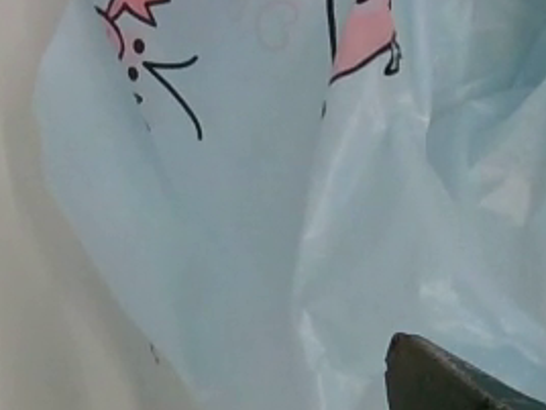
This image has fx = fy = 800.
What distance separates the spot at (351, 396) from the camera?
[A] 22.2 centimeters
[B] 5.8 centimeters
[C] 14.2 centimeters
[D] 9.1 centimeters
A
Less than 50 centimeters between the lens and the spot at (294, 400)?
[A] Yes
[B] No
A
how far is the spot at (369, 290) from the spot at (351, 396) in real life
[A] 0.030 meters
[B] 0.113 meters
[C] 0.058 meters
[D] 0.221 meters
A
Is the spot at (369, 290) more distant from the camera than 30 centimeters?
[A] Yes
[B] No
B
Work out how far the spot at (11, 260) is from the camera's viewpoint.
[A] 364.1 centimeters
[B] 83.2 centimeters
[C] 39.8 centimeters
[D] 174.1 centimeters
C
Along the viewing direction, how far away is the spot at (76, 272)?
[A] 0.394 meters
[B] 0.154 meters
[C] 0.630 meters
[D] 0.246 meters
A
